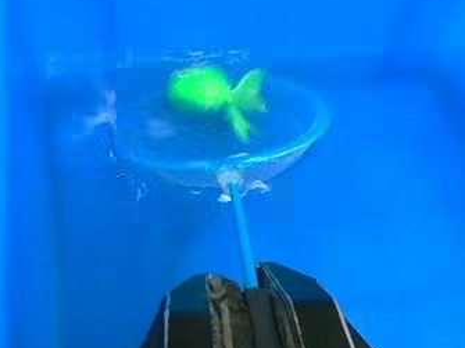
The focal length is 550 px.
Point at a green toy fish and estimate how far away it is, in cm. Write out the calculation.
Position in the image: (200, 89)
Endpoints: (170, 99), (265, 107)
Size in the image = √((265 − 170)² + (107 − 99)²) = 95 px
True size ≈ 3.5 cm
Distance from the camera = focal length × true size ÷ size in the image = 550 × 3.5 ÷ 95 = 20.3 cm
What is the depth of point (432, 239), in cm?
19.1
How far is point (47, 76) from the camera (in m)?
0.190
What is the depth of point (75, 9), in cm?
17.3
